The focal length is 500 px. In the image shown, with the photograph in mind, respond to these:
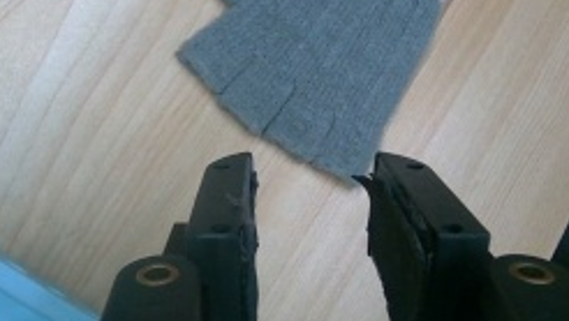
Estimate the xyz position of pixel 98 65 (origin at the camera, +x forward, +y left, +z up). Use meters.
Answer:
(0.209, 0.076, 0.039)

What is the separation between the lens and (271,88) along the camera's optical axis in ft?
0.731

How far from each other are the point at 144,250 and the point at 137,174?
3.1 centimetres

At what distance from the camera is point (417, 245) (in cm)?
8.2

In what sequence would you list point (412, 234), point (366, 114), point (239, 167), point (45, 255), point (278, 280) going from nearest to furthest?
1. point (412, 234)
2. point (239, 167)
3. point (45, 255)
4. point (278, 280)
5. point (366, 114)

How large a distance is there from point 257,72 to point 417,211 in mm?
148

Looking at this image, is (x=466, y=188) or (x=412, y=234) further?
(x=466, y=188)

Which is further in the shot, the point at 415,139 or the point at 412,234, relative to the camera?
the point at 415,139

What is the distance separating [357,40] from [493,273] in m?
0.181

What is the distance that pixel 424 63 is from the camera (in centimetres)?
24.6

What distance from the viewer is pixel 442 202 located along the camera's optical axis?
0.289ft

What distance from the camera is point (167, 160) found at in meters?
0.208

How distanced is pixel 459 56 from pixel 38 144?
0.195 meters

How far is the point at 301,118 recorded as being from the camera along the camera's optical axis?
0.224 m

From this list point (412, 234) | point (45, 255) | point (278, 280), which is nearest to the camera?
point (412, 234)

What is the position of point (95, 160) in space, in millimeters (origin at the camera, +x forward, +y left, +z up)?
(201, 76, 0)

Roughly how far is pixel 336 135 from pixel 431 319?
151 mm

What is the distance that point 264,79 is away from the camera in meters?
0.223

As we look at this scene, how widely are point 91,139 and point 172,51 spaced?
0.166 feet

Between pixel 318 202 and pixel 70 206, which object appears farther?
pixel 318 202

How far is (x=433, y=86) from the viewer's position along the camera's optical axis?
24.5cm

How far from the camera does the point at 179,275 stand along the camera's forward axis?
0.076 meters

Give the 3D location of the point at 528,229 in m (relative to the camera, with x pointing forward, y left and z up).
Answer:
(0.242, -0.118, -0.034)
